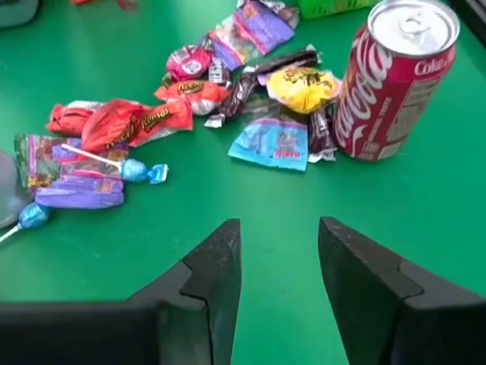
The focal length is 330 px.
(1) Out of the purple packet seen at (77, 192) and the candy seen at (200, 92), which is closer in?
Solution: purple packet
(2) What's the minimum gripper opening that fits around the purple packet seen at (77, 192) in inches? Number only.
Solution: 1.1
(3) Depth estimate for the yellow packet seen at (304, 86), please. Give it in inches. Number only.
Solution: 11.6
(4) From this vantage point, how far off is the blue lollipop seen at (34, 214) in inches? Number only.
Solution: 11.2
